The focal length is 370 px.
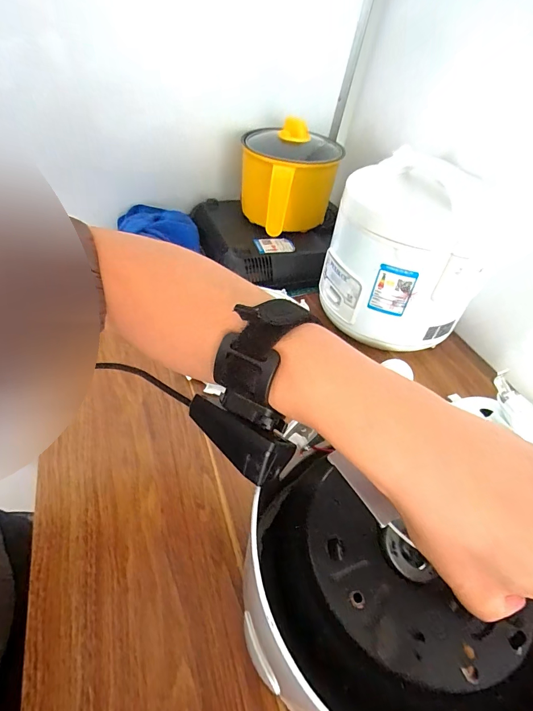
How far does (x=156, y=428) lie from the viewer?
0.418 m

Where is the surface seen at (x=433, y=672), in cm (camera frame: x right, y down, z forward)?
(8.5, 16.2, 19.3)

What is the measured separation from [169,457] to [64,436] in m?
0.119

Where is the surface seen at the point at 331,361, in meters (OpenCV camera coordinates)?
(0.032, 0.003, 0.186)

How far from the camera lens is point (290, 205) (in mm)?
600

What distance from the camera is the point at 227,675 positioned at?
276 millimetres

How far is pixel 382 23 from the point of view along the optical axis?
2.079 ft

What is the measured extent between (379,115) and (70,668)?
95.7cm

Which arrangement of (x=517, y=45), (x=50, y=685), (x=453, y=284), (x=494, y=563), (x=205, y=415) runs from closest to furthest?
(x=494, y=563) → (x=205, y=415) → (x=50, y=685) → (x=453, y=284) → (x=517, y=45)

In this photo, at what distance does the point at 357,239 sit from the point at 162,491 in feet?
1.186

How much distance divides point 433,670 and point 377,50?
2.860 ft

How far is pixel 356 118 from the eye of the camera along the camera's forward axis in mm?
723

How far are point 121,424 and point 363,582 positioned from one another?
0.980 feet

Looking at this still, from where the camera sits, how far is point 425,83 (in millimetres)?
767

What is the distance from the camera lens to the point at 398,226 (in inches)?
16.99

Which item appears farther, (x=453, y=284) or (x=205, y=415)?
(x=453, y=284)

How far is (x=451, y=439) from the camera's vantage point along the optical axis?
166 millimetres

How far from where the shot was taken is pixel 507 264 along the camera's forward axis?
472mm

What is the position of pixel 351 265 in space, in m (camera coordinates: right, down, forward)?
(0.108, -0.116, 0.473)

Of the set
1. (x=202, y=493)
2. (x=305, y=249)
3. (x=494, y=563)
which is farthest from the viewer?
(x=305, y=249)

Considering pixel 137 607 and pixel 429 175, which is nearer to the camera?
pixel 137 607

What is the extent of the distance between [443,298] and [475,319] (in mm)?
119

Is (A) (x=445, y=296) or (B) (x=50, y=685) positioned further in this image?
(A) (x=445, y=296)
